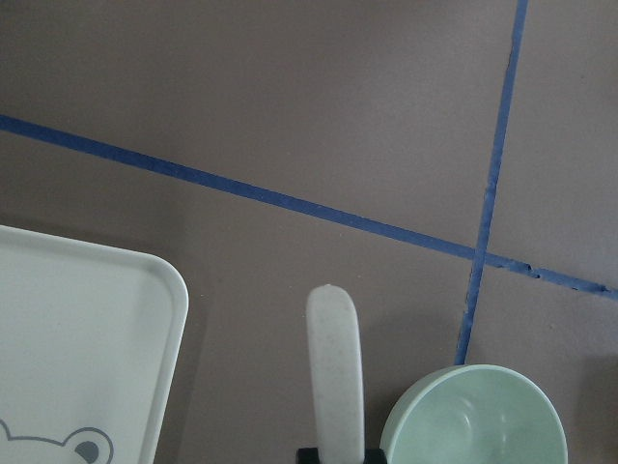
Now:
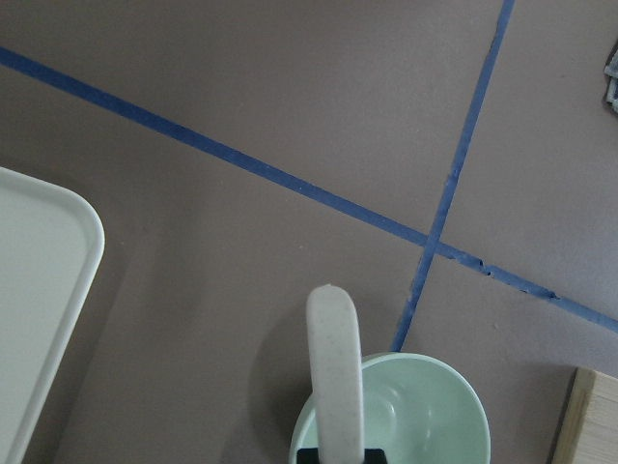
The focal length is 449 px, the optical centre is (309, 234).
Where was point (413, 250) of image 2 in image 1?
[463, 265]
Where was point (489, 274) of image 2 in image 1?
[538, 276]
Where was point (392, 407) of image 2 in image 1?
[466, 417]
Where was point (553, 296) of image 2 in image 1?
[604, 289]
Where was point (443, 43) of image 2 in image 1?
[464, 67]
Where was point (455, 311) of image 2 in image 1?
[511, 317]
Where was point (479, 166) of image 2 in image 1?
[514, 176]
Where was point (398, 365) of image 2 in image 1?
[467, 377]
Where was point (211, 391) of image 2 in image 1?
[296, 421]
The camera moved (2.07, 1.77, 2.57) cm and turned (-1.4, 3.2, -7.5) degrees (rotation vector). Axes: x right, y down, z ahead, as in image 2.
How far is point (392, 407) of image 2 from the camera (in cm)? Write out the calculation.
In image 1: (466, 417)
Lens distortion: small
With the camera's turn undone = (466, 417) rotated by (1.4, -3.2, 7.5) degrees = (413, 418)
Shift in x = 413 - 392 = 21 px
Pixels from centre = 413 - 309 = 104 px
Depth = (focal length * move right - pixels from centre * move ahead) / shift = (449 * 2.07 - 104 * 2.57) / 21 = (929.43 - 267.28) / 21 = 662.15 / 21 = 31.5 cm
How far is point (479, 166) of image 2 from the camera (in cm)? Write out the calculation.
In image 1: (514, 176)
Lens distortion: small
With the camera's turn undone = (514, 176) rotated by (1.4, -3.2, 7.5) degrees = (491, 191)
Shift in y = 191 - 166 = 25 px
Pixels from centre = 191 - 234 = -43 px
Depth = (focal length * move down - pixels from centre * move ahead) / shift = (449 * 1.77 - (-43) * 2.57) / 25 = (794.73 - (-110.51)) / 25 = 905.24 / 25 = 36.2 cm
